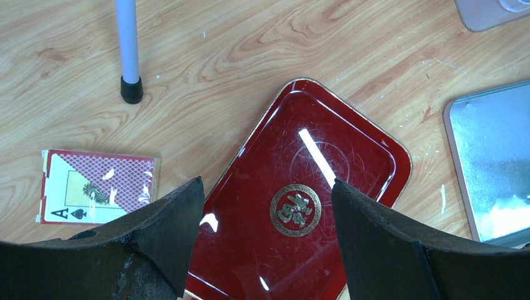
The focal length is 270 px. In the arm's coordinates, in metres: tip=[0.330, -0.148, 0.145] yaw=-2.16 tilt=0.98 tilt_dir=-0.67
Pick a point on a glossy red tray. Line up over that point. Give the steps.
Glossy red tray: pixel (265, 256)
Where the gripper would land: (252, 179)
Error right in the image: about 0.016 m
Error up in the image: about -0.080 m
Image right, in the arm's axes = (cos(yaw), sin(yaw)) = (cos(-2.16), sin(-2.16)) = (-0.556, -0.831)
Image up, in the arm's axes = (-sin(yaw), cos(yaw)) = (0.831, -0.556)
Move = error right * image right + error up * image up = 0.016 * (-0.556, -0.831) + (-0.080) * (0.831, -0.556) = (-0.075, 0.031) m
New position = tip + move = (0.330, -0.148) + (-0.075, 0.031) = (0.255, -0.117) m
Distance to move = sqrt((-0.075)^2 + 0.031^2) = 0.081 m
Lined up to begin with (within 0.02 m)? 0.081 >= 0.02, so no
